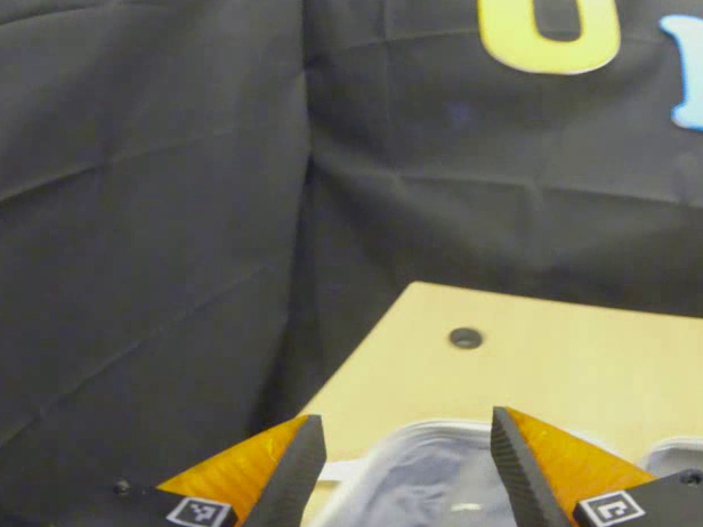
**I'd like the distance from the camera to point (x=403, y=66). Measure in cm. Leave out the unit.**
77.2

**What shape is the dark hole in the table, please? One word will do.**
Round

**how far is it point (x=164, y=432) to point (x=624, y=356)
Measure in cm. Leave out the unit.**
98.9

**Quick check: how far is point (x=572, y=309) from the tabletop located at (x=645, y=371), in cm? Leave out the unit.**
21.6

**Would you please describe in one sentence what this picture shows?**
A gripper with two orange and dark grey fingers points towards a light wooden table holding clear or silvery containers, with black fabric hanging behind it and parts of a yellow and a light blue character at the top.

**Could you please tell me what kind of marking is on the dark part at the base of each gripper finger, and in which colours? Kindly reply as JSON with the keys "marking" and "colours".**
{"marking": "square fiducial marker", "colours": ["black", "white"]}

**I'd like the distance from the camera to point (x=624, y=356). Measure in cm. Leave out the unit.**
44.6

